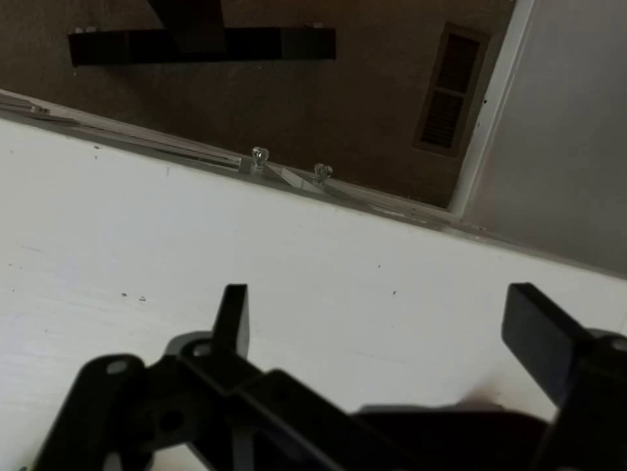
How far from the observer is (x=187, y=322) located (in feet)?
0.823

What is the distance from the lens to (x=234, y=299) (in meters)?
0.143

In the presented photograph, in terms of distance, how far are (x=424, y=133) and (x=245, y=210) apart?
123.3 centimetres

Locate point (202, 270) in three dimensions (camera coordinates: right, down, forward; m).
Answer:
(-0.058, 0.018, 0.246)

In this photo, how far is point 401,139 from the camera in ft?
4.542

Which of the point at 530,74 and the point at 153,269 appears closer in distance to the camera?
the point at 153,269

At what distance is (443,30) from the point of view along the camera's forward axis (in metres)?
1.331

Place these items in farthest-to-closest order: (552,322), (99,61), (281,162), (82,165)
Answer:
(281,162)
(99,61)
(82,165)
(552,322)

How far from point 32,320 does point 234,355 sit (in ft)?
0.585

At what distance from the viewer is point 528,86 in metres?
1.234

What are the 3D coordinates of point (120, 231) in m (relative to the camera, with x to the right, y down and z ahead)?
(-0.097, -0.002, 0.236)

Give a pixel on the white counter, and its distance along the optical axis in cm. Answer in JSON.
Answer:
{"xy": [129, 228], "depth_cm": 23.7}

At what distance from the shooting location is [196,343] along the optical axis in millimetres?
115

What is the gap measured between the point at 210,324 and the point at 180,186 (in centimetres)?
7.5

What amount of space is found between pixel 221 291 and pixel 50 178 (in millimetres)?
100

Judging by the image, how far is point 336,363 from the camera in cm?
26.8

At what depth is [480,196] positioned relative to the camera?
4.344 feet

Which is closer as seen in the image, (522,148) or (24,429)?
(24,429)
